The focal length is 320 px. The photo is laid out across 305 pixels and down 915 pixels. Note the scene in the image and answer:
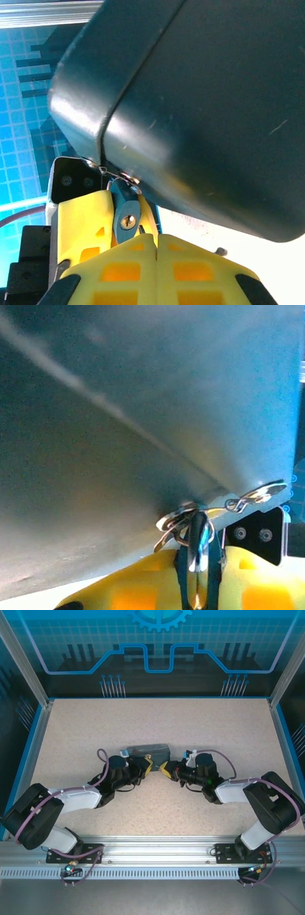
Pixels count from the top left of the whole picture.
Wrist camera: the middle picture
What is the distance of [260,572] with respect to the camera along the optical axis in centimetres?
7.3

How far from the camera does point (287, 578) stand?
6.9 centimetres

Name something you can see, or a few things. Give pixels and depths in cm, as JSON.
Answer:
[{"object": "padlock", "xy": [197, 541], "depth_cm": 7.1}]

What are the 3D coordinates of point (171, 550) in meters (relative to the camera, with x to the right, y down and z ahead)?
(0.006, 0.026, 0.089)

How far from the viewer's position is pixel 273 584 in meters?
0.068

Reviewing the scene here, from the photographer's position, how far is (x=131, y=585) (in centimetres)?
7.3

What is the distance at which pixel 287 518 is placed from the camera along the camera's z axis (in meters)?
0.206

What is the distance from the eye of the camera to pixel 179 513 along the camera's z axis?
82 mm

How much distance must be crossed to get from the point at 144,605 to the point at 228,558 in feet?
0.080

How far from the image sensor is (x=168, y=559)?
3.29 inches

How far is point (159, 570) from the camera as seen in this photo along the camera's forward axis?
7.8cm

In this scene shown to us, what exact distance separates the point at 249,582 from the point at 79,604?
36 mm

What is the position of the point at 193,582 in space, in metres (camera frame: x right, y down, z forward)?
(0.009, 0.028, 0.071)
